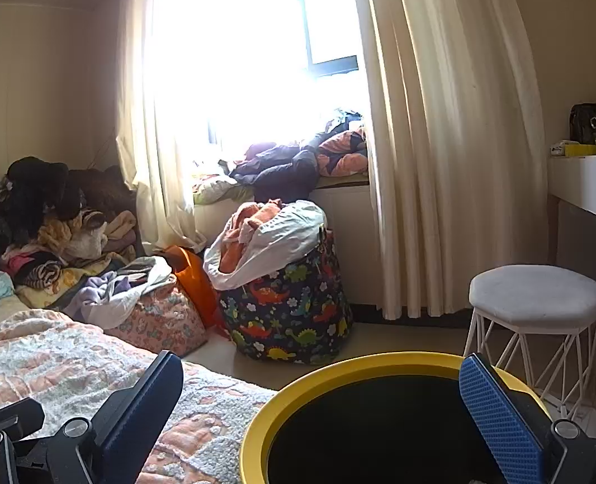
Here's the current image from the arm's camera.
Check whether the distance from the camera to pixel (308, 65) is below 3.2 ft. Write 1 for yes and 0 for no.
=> 0
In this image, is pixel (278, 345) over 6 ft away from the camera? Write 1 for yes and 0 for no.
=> 0
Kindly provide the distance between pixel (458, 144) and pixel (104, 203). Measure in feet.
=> About 5.9 ft apart.
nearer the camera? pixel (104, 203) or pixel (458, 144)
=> Looks like pixel (458, 144).
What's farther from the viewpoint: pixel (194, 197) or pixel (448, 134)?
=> My answer is pixel (194, 197).
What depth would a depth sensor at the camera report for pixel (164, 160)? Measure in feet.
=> 5.6 ft from the camera.
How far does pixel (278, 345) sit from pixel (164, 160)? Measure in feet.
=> I'd say 3.7 ft.
